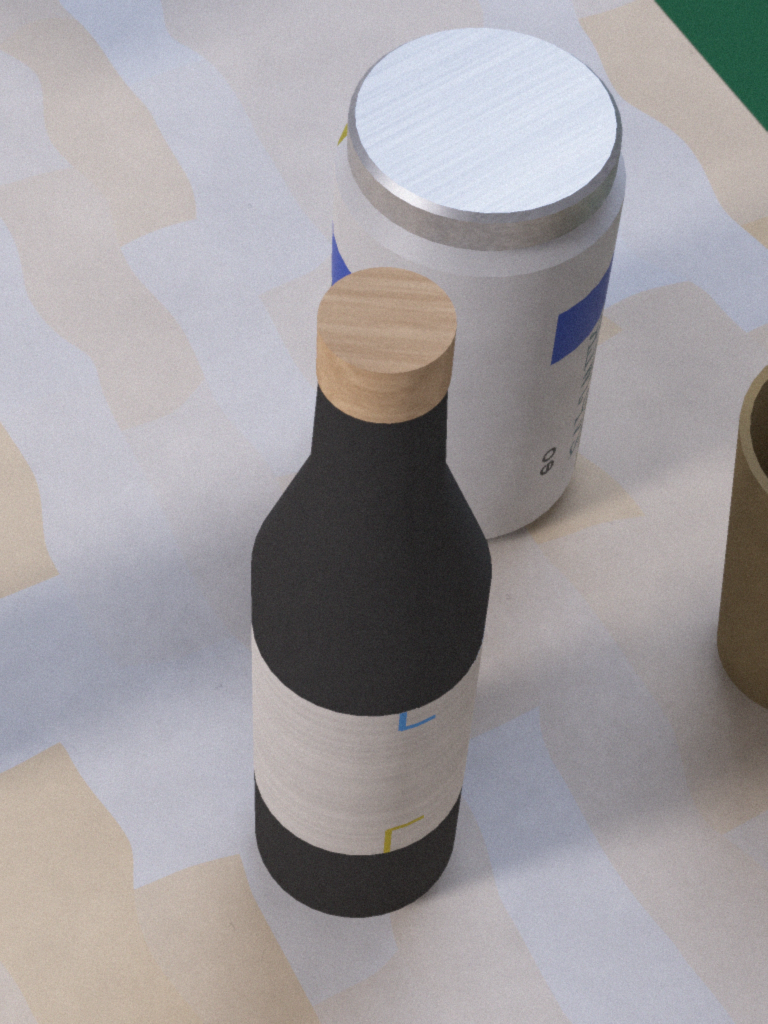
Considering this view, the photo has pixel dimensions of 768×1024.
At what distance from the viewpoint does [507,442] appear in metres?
0.675

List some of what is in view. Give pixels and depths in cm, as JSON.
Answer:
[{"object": "jar", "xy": [502, 233], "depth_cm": 60.2}]

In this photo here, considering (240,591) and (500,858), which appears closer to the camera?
(500,858)

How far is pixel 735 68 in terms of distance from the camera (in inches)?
81.64

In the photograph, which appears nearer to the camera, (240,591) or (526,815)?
(526,815)

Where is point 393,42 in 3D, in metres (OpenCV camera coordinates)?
(0.004, -0.183, 0.860)

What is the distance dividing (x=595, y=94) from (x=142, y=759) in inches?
9.41

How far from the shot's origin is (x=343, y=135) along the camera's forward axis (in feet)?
2.100

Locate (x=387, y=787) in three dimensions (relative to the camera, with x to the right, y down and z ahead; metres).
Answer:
(0.001, 0.072, 0.580)

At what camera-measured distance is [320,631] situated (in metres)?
0.528

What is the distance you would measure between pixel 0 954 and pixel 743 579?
0.241 meters

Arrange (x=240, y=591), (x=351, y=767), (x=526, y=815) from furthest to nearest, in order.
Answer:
(x=240, y=591)
(x=526, y=815)
(x=351, y=767)

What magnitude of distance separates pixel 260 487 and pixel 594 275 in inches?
5.99

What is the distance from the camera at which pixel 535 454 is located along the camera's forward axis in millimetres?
689

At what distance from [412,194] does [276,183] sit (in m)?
0.220

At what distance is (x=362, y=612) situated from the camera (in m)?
0.521

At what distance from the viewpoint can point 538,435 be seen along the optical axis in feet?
2.233

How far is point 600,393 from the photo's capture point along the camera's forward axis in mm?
761
